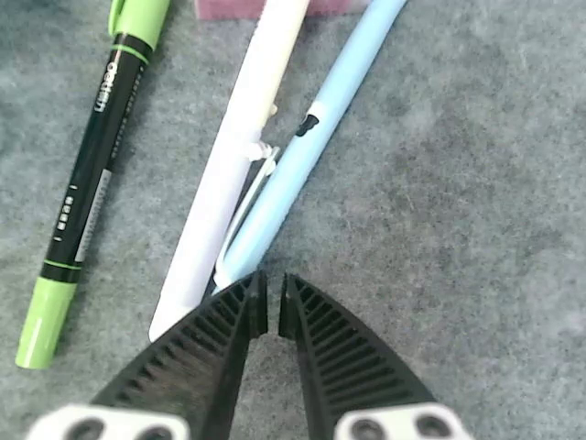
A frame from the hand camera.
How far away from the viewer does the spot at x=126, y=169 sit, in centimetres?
13.1 cm
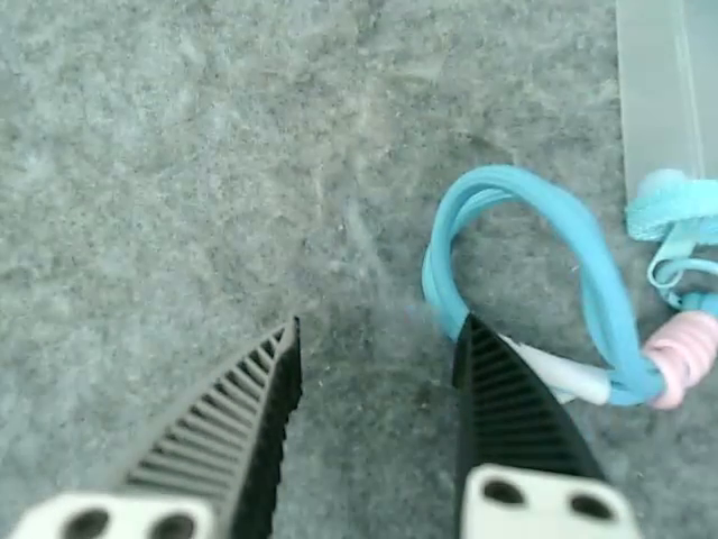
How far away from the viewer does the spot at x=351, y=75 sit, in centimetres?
16.0 cm
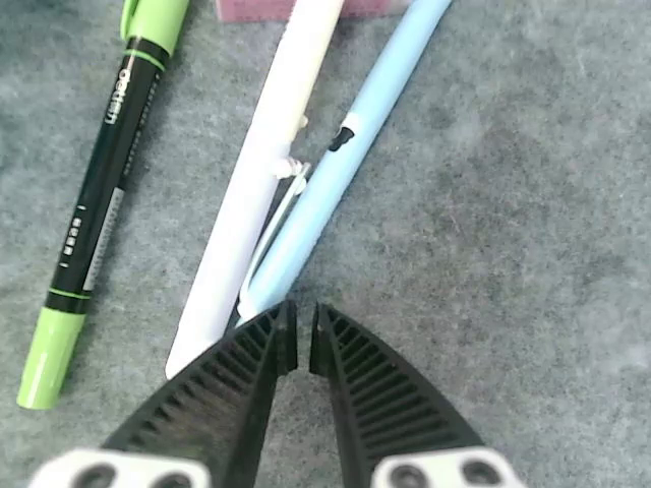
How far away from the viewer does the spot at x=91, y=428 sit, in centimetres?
12.5 cm
